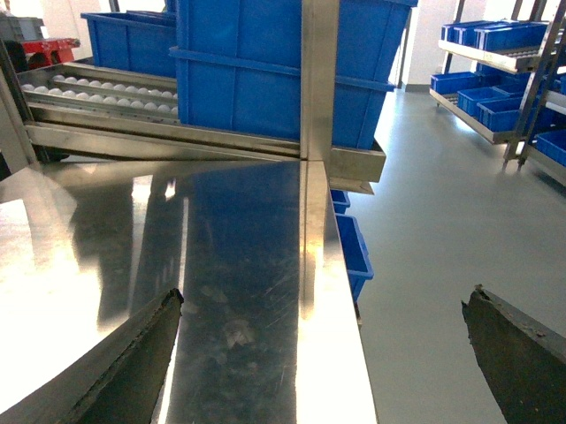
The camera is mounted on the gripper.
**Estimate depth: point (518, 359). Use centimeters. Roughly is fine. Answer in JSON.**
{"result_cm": 8}

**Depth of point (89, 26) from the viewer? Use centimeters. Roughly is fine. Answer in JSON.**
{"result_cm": 112}

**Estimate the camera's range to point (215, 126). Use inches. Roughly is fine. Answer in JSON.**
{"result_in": 32}

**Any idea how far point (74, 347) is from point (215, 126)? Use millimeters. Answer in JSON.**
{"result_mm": 595}

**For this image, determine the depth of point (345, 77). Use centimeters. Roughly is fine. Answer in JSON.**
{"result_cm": 74}

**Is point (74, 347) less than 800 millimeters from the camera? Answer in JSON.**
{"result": true}

